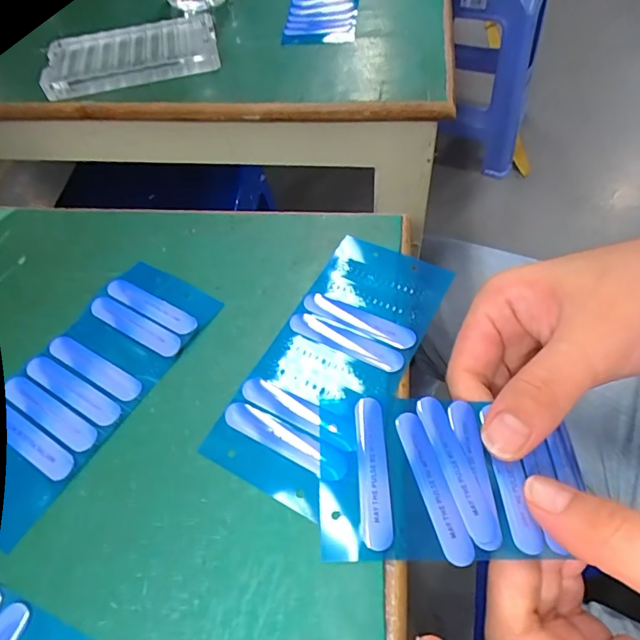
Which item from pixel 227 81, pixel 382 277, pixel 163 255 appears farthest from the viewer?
pixel 227 81

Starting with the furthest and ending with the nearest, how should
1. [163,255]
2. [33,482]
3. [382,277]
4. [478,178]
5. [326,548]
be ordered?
[478,178] → [163,255] → [382,277] → [33,482] → [326,548]

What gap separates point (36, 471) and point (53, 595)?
4.4cm

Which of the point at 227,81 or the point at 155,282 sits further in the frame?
the point at 227,81

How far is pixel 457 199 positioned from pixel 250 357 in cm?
143.2

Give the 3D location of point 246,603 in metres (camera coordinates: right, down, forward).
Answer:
(-0.023, 0.087, 0.143)

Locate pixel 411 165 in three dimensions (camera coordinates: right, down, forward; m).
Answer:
(0.064, -0.108, 0.325)

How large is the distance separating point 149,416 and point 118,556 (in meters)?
0.049

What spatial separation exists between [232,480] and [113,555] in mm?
45

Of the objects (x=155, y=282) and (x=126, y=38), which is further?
(x=126, y=38)

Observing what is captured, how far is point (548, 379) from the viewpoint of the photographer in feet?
0.519

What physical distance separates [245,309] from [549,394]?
125mm

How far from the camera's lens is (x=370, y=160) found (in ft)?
1.074

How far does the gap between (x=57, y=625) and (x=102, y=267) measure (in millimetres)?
148

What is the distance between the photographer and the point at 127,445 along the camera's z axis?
17.5 cm

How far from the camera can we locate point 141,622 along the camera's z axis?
0.143 meters

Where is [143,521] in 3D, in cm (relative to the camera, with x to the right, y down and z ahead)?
(-6.1, 6.9, 16.0)

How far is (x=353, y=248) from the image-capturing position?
0.716 ft

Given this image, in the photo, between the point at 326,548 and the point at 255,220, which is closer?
the point at 326,548

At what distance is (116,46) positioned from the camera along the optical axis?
13.82 inches

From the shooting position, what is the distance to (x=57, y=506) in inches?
6.51

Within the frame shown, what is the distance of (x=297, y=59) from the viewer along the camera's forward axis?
0.336m

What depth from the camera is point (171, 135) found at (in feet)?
1.109
